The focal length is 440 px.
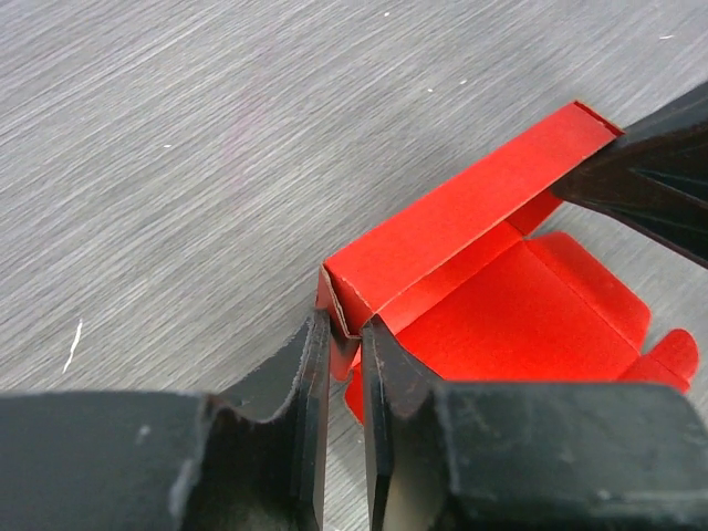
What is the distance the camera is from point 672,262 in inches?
9.60

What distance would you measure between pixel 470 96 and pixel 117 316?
0.229m

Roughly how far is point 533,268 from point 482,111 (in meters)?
0.099

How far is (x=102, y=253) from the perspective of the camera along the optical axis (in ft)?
0.720

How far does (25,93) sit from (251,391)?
254 mm

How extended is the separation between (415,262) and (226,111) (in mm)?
165

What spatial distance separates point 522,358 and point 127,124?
241mm

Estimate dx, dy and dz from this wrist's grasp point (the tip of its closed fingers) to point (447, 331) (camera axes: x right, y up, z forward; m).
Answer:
(0.048, -0.013, 0.063)

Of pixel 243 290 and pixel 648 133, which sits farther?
pixel 243 290

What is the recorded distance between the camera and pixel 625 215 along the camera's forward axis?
0.584 ft

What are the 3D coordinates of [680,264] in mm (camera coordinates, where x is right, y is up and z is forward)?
(185, 2, 244)

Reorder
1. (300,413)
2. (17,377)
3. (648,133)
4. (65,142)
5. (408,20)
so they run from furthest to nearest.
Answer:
(408,20) > (65,142) > (17,377) > (648,133) > (300,413)

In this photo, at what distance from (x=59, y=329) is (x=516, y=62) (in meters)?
0.295

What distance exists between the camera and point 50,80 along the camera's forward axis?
0.238 m

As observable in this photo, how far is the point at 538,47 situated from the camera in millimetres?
269

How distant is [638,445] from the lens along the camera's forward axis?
0.104 feet

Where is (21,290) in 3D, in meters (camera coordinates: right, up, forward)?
(-0.165, -0.011, 0.212)

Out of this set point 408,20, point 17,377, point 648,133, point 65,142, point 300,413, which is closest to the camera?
point 300,413

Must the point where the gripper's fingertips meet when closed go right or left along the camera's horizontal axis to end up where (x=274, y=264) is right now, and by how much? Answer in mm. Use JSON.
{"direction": "left", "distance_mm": 38}

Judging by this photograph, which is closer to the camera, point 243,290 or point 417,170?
point 243,290

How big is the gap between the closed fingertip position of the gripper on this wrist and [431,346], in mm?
75

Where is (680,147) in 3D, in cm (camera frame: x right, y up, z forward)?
(11.1, 4.1, 14.6)

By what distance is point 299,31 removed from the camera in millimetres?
258

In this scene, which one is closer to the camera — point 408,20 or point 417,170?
point 417,170

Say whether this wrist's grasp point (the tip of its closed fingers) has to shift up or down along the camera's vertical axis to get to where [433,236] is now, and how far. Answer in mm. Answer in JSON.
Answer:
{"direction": "up", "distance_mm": 28}

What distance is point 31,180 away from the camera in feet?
0.738

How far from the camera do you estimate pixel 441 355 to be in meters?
0.208
